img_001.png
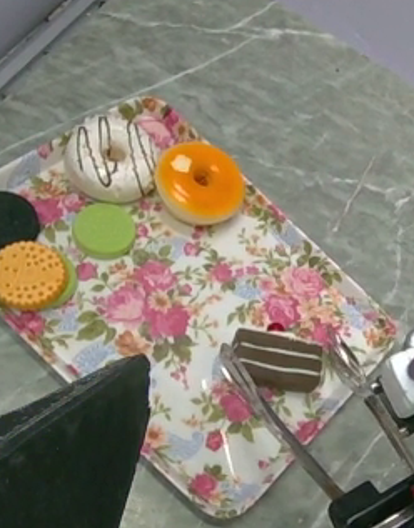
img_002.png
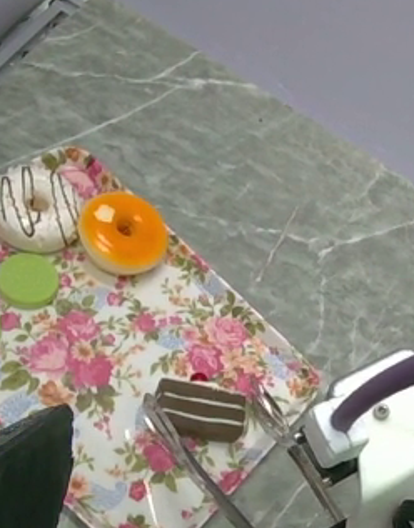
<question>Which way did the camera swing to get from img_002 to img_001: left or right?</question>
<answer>Left</answer>
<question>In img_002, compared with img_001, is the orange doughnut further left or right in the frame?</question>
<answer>Left</answer>
